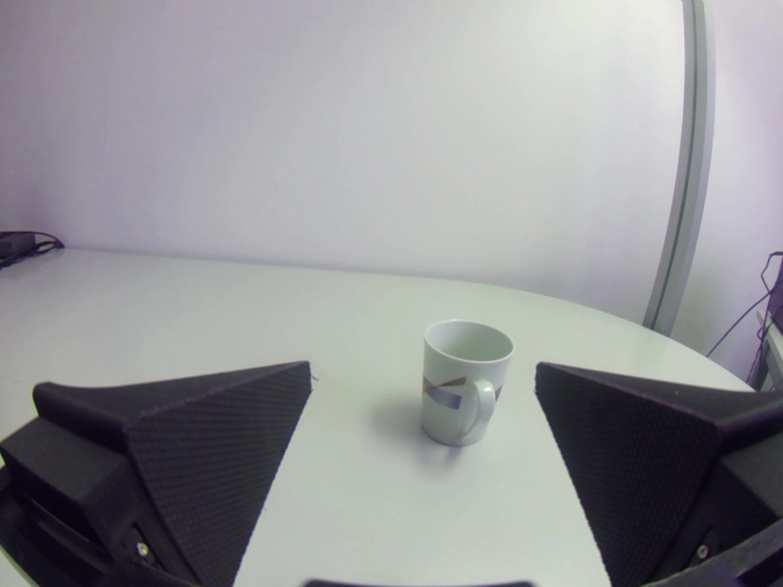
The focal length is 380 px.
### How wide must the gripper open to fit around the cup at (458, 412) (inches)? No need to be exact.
3

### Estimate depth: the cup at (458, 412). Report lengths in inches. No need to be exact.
12

